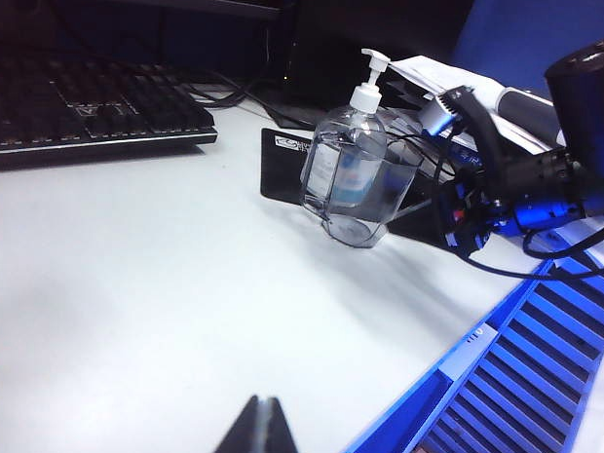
Find the distance between point (x=122, y=118) and the camera. Roughly is fine.
Answer:
Approximately 45 cm
How far would I have to move to get from point (x=436, y=309) to point (x=122, y=118) in a straight line? Roughly is fine.
Answer:
Approximately 36 cm
i need the depth for point (x=552, y=387)
Roughly is fine.
Answer:
Approximately 90 cm
What's the distance to point (x=543, y=176) from the camera position? Roughly is fine.
Answer:
Approximately 32 cm
How far is point (x=316, y=69) from me, looking through this camera? Roughly is fine.
Answer:
Approximately 71 cm
Checking: how far is point (x=558, y=152) from point (x=552, y=387)? Roughly is fine.
Answer:
Approximately 77 cm
depth from camera for point (x=436, y=309)
Roughly is fine.
Answer:
Approximately 41 cm
Distance of point (x=558, y=152) from the lens? Roughly is fine.
Answer:
Approximately 32 cm
